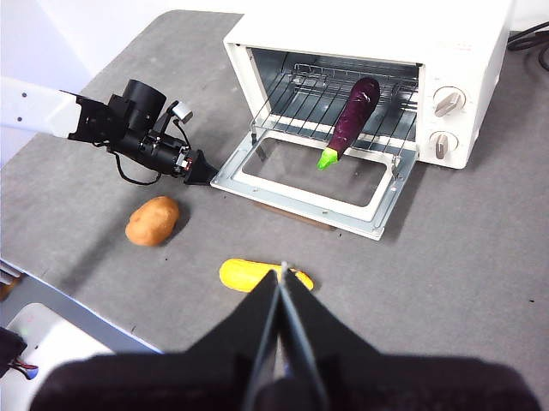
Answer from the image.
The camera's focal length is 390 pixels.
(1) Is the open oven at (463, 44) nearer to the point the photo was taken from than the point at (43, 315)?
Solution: Yep
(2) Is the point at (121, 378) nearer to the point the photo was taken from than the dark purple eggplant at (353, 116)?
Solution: Yep
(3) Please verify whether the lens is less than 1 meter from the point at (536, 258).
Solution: Yep
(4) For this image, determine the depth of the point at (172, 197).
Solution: 69.3 centimeters
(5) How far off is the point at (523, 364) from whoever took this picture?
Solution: 42.9 centimeters
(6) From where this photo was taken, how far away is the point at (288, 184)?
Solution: 65.2 centimeters
